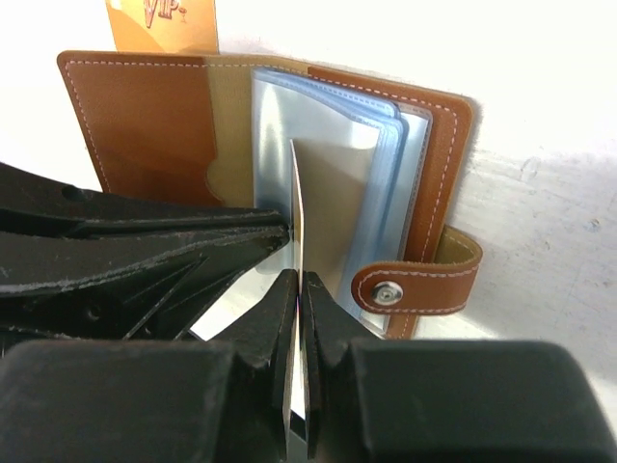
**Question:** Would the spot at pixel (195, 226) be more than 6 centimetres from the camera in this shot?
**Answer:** yep

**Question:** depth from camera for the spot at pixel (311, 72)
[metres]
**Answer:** Roughly 0.131 metres from the viewpoint.

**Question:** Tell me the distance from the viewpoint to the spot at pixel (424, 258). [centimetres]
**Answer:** Approximately 13.2 centimetres.

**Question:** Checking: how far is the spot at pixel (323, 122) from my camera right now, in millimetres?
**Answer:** 135 millimetres from the camera.

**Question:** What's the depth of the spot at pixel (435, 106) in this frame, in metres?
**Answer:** 0.107 metres from the camera.

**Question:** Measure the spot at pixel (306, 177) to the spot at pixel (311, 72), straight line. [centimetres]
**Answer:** Close to 3.9 centimetres.

